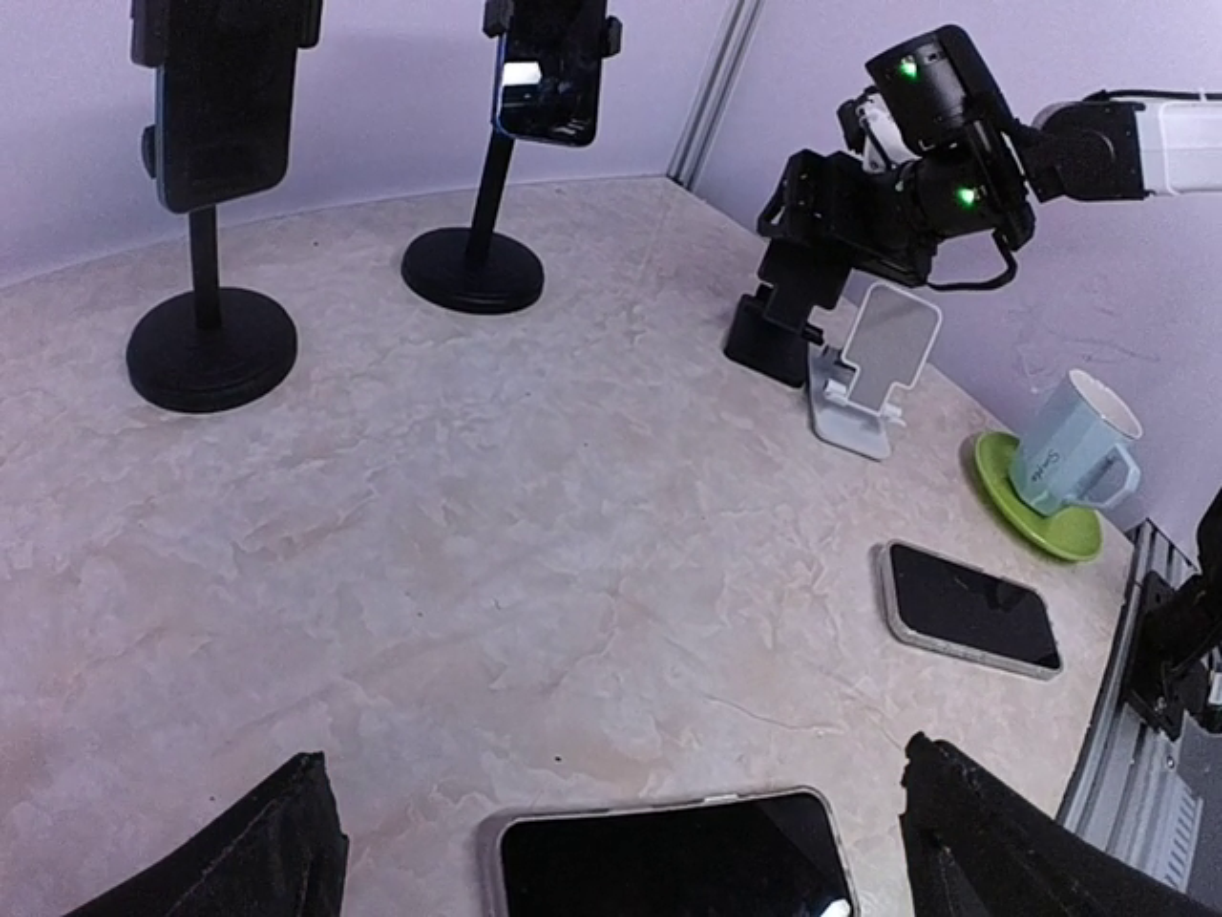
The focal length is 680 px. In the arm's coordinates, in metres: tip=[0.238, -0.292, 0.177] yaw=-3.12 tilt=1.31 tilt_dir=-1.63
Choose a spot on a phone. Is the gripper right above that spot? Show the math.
Phone: pixel (948, 606)
Going straight down, the gripper lands: below the picture
Gap right in the picture ≈ 0.263 m
Gap up in the picture ≈ 0.181 m
Picture right, in the arm's axes = (cos(yaw), sin(yaw)) = (cos(-3.12), sin(-3.12)) = (-1.000, -0.022)
Picture up, in the arm's axes = (-sin(yaw), cos(yaw)) = (0.022, -1.000)
Move = gap right · picture right + gap up · picture up = 0.263 · (-1.000, -0.022) + 0.181 · (0.022, -1.000) = (-0.259, -0.187) m
Target = tip + move = (0.238, -0.292) + (-0.259, -0.187) = (-0.021, -0.479) m
Length of the move = √((-0.259)² + (-0.187)²) = 0.319 m
Lined up (within 0.02 m)? 0.319 ≥ 0.02, so no
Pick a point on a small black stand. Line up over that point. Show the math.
Small black stand: pixel (214, 348)
Going straight down, the gripper lands: below the picture
Gap right in the picture ≈ -0.201 m
Gap up in the picture ≈ 0.268 m
Picture right, in the arm's axes = (cos(yaw), sin(yaw)) = (cos(-3.12), sin(-3.12)) = (-1.000, -0.022)
Picture up, in the arm's axes = (-sin(yaw), cos(yaw)) = (0.022, -1.000)
Move = gap right · picture right + gap up · picture up = -0.201 · (-1.000, -0.022) + 0.268 · (0.022, -1.000) = (0.207, -0.264) m
Target = tip + move = (0.238, -0.292) + (0.207, -0.264) = (0.445, -0.556) m
Length of the move = √(0.207² + (-0.264)²) = 0.335 m
Already lined up (within 0.02 m)? 0.335 ≥ 0.02, so no
